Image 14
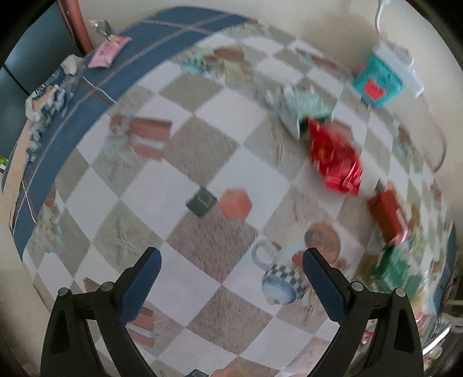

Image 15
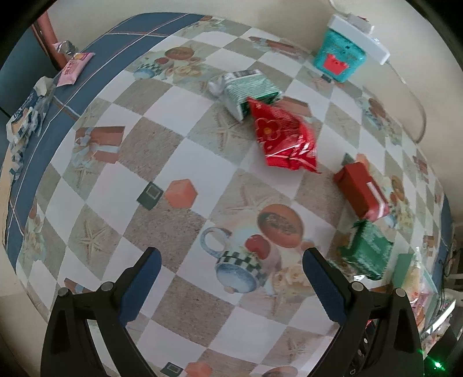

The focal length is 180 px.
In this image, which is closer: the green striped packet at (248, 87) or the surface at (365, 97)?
Going with the green striped packet at (248, 87).
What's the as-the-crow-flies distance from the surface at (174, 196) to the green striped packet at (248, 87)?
Around 14.3 cm.
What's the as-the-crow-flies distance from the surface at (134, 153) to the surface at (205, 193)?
I'd say 9.3 cm.
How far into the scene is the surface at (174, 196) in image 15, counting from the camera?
I'd estimate 16.6 cm.
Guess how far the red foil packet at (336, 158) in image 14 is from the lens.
The depth is 15.2 cm.
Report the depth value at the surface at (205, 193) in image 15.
17.0 cm, roughly.
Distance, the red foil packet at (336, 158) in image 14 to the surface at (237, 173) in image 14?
approx 10.2 cm
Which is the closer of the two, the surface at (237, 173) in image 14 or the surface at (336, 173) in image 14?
The surface at (336, 173) in image 14 is closer.
